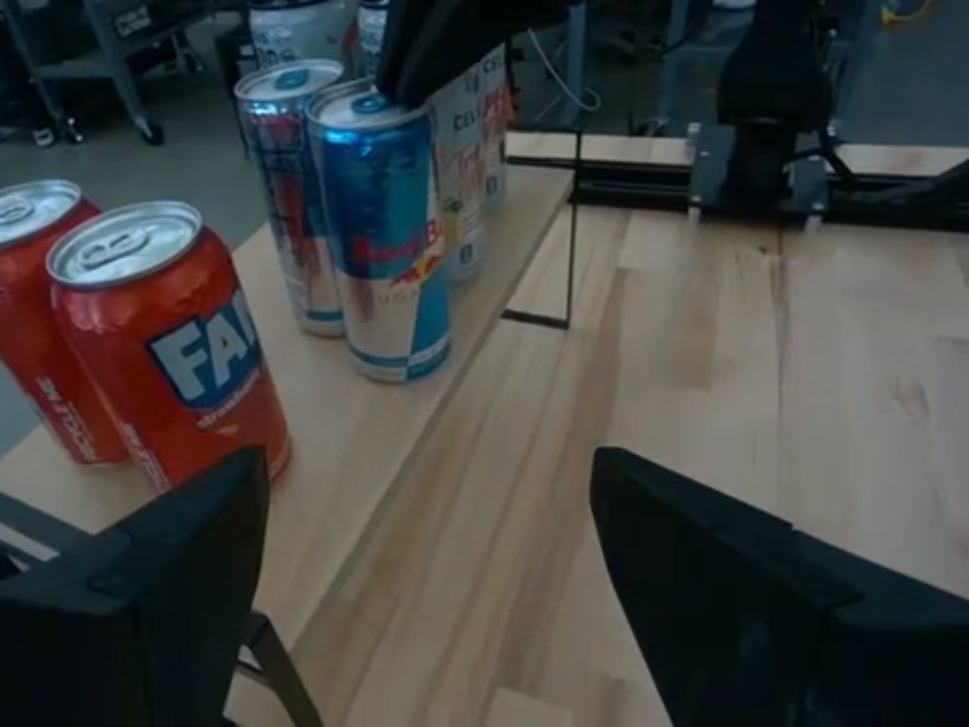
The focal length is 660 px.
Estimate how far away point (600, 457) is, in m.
0.105
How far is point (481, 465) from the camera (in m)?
0.474
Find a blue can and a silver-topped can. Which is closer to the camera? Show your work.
Blue can: at (372, 134), depth ~ 24.6 cm
Silver-topped can: at (273, 91), depth ~ 29.2 cm
Depths: 24.6 < 29.2
Answer: blue can
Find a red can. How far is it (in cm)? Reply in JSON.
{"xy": [1, 235], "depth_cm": 24.0}
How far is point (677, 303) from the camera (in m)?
0.580
